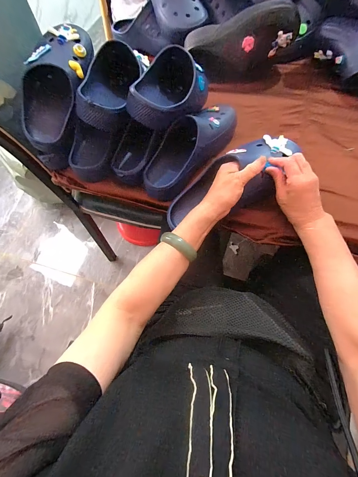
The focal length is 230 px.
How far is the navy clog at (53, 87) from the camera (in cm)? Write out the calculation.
Edge pixels: (75, 24), (33, 146)
True size ≈ 25.6 cm
Size in pixels = √((75 - 33)² + (146 - 24)²) = 129 px
Distance = focal length × true size / size in pixels = 230 × 25.6 / 129 = 45.6 cm
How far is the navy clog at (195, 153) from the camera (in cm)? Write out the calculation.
Edge pixels: (146, 193), (231, 108)
True size ≈ 24.7 cm
Size in pixels = √((231 - 146)² + (193 - 108)²) = 120 px
Distance = focal length × true size / size in pixels = 230 × 24.7 / 120 = 47.3 cm
